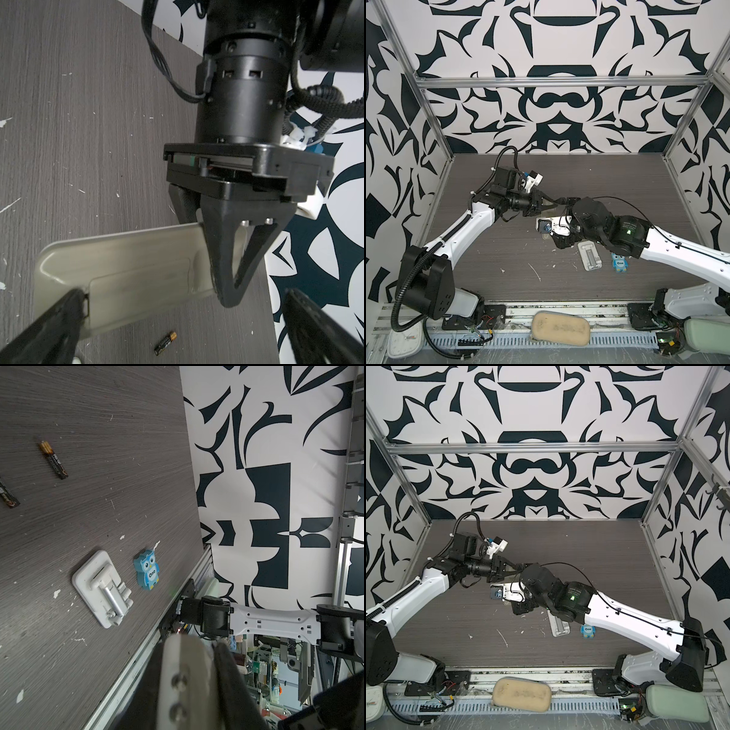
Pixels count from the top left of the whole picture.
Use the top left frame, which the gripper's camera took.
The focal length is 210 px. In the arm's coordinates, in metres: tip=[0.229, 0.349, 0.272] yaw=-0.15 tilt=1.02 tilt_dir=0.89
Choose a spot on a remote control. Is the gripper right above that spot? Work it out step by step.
Remote control: pixel (127, 266)
Going straight down, the gripper lands at: (152, 293)
Offset right in the image ≈ -0.016 m
Offset up in the image ≈ 0.013 m
Image right, in the arm's axes = (cos(yaw), sin(yaw)) = (cos(-0.15), sin(-0.15)) = (0.989, -0.149)
Image up, in the arm's axes = (-sin(yaw), cos(yaw)) = (0.149, 0.989)
Move = offset right × image right + offset up × image up = -0.016 × (0.989, -0.149) + 0.013 × (0.149, 0.989) = (-0.014, 0.015) m
Target = tip + move = (0.229, 0.349) + (-0.014, 0.015) = (0.215, 0.364) m
Distance to move = √((-0.014)² + 0.015²) = 0.021 m
Lined up (within 0.02 m)? 0.021 ≥ 0.02, so no
